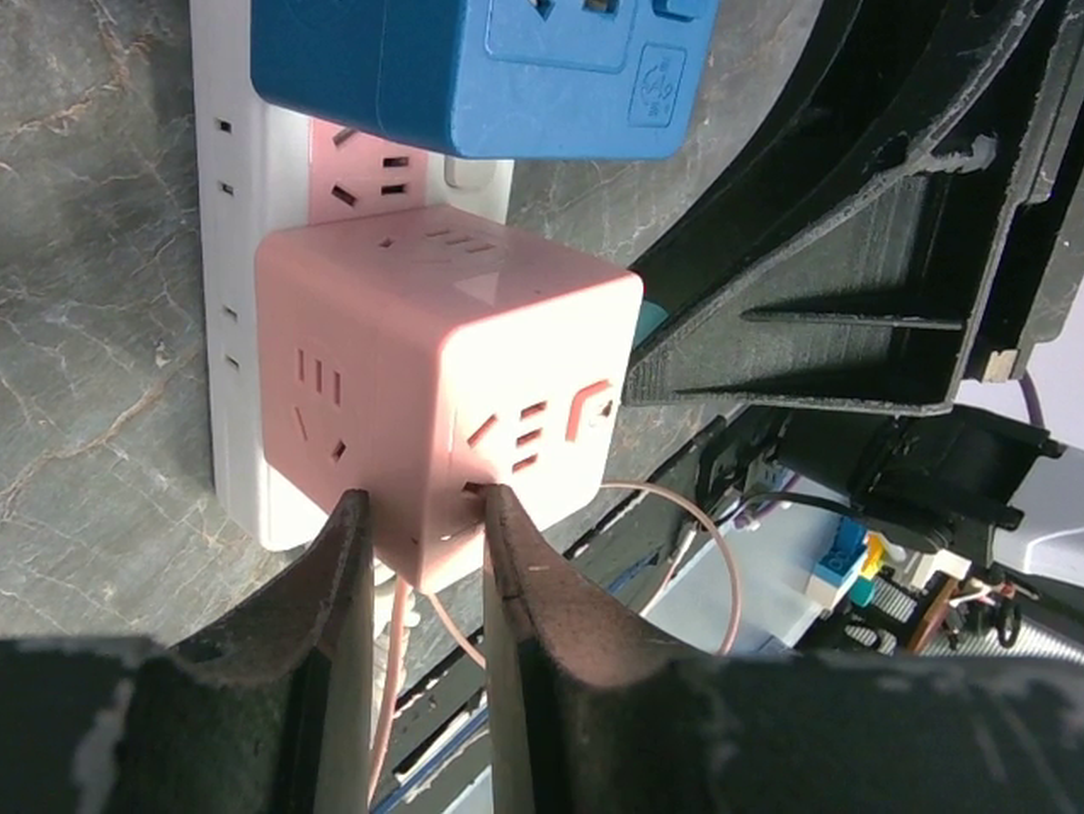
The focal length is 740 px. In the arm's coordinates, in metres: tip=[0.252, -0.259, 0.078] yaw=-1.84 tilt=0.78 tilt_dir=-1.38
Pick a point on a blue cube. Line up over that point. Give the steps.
Blue cube: pixel (475, 77)
Spot straight below the gripper: (431, 499)
Offset right in the image ≈ 0.001 m
Offset up in the image ≈ 0.080 m
Image right, in the arm's axes = (cos(yaw), sin(yaw)) = (cos(-1.84), sin(-1.84)) = (-0.266, -0.964)
Image up, in the arm's axes = (-sin(yaw), cos(yaw)) = (0.964, -0.266)
Move = offset right · image right + offset up · image up = 0.001 · (-0.266, -0.964) + 0.080 · (0.964, -0.266) = (0.077, -0.022) m
Target = tip + move = (0.252, -0.259) + (0.077, -0.022) = (0.329, -0.281) m
Length of the move = √(0.077² + (-0.022)²) = 0.080 m
Lined up already (within 0.02 m)? 0.080 ≥ 0.02, so no
